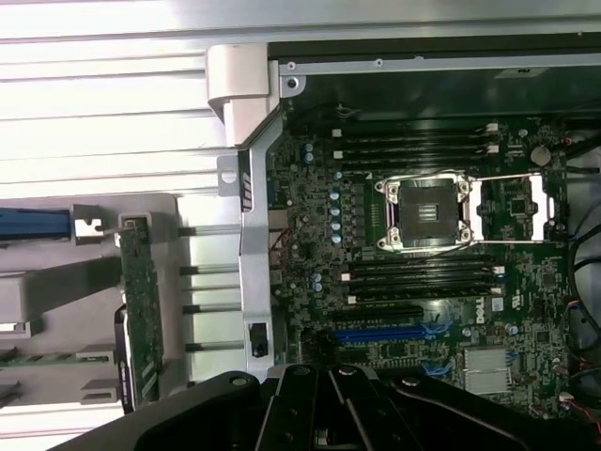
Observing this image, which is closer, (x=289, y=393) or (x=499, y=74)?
(x=289, y=393)

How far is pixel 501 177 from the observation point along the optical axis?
0.356 metres

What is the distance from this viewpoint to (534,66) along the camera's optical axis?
0.213 m

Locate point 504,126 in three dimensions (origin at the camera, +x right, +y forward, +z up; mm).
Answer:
(201, 359, 101)

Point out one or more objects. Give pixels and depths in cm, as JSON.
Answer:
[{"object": "thin green strip", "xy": [141, 310], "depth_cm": 31.4}]

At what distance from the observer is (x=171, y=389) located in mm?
354

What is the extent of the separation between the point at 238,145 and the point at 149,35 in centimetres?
24.3

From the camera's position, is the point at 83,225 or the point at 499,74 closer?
the point at 499,74

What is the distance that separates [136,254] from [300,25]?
27.1 cm

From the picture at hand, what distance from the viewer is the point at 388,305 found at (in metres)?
0.362

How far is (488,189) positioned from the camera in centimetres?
36.0

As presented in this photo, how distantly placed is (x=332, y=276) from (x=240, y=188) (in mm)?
168

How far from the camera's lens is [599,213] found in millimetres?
371

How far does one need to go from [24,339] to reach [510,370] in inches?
19.18

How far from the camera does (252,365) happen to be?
211 mm

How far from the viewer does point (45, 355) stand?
36.3 cm

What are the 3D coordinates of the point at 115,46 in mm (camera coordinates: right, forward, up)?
(-186, 369, 185)

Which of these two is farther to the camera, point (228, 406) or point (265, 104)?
point (265, 104)
